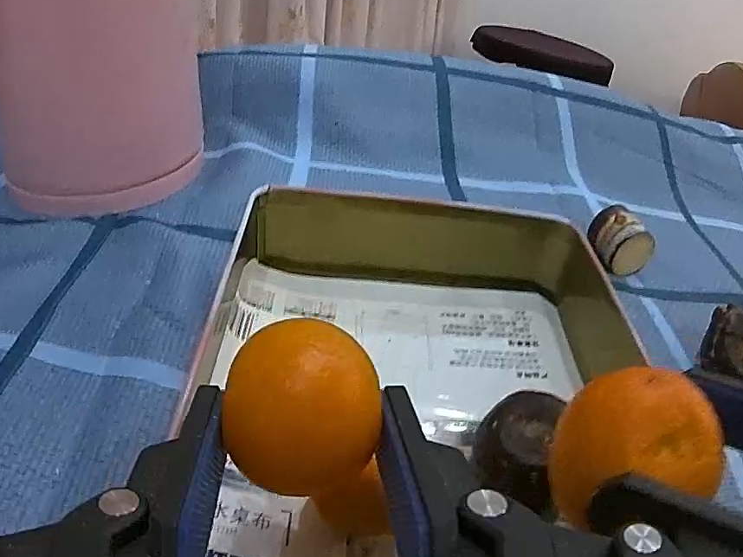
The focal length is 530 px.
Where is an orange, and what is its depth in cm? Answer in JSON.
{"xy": [302, 404], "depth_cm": 10.1}
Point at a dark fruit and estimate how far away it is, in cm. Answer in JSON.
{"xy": [514, 435], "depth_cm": 15.4}
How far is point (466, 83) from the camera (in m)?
0.385
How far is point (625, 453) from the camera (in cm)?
9.3
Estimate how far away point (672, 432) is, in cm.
9.1
